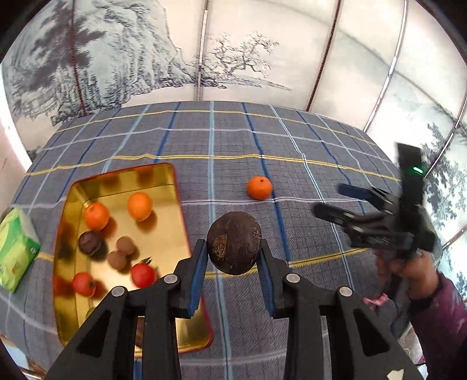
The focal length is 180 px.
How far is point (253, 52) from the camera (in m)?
0.501
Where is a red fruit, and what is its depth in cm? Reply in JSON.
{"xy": [141, 272], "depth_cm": 16.3}
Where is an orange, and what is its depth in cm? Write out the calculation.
Location: (260, 186)
Opposite edges: (247, 187), (272, 187)
Size in the image = 272 − 247 = 25 px
Physical size ≈ 3.9 cm
Depth = focal length × physical size ÷ size in the image = 180 × 3.9 ÷ 25 = 28.1 cm
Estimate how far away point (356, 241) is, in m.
0.146
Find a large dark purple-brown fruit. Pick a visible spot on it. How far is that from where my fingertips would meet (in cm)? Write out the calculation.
Where the fingertips would meet: at (231, 245), depth ≈ 13.1 cm
Large dark purple-brown fruit: at (234, 236), depth ≈ 9.9 cm
Forward = object depth − fingertip depth = 9.9 − 13.1 = -3.2 cm
Right of the fingertips ≈ 0.1 cm
Down from the fingertips ≈ -1.3 cm
Distance = √(forward² + right² + down²) = √((-3.2)² + 0.1² + (-1.3)²) = 3.5 cm
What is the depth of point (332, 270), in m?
0.220
